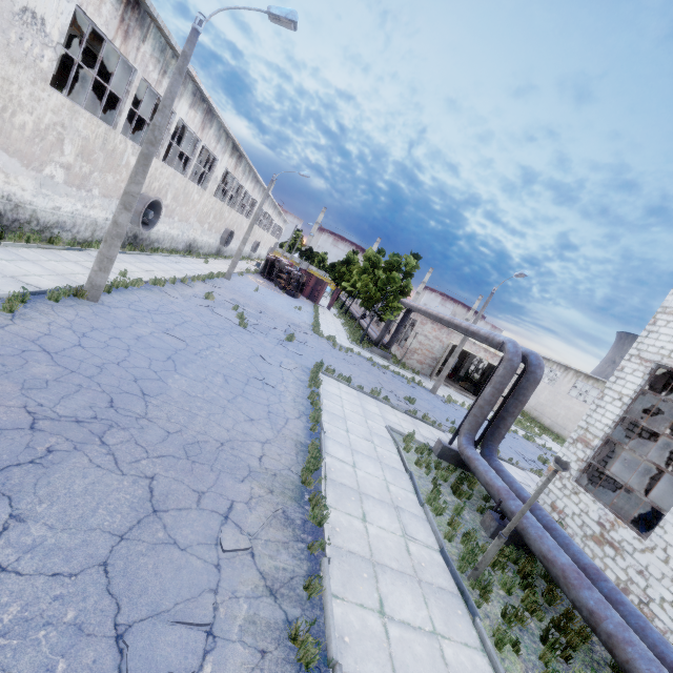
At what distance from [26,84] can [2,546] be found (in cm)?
1333

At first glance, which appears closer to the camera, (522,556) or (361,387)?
(522,556)

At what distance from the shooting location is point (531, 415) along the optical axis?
143ft

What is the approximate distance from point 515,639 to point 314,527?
168 inches

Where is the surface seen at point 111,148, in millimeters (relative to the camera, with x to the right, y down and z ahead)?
(-9971, -8337, 14945)

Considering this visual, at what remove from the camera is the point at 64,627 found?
3389 mm

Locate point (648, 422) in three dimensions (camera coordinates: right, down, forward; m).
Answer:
(12.26, 3.37, 13.23)

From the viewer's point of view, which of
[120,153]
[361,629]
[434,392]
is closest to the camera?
[361,629]

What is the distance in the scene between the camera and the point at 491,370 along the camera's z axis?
38.5 meters

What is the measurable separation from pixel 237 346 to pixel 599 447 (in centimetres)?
1424

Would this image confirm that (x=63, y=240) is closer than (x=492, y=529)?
No

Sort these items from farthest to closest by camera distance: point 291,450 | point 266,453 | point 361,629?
point 291,450, point 266,453, point 361,629

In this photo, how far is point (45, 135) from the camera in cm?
1169

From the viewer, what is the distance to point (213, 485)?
20.1 ft

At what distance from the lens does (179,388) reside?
337 inches

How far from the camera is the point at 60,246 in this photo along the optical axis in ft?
45.4

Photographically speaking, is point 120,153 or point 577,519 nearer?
point 577,519

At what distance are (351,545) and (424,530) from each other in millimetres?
2511

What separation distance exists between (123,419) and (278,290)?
31.1 meters

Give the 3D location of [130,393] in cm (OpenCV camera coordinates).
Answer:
(-452, 126, 740)

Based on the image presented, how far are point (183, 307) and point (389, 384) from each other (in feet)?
41.4

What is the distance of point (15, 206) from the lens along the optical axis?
468 inches

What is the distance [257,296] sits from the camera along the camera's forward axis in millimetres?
27078
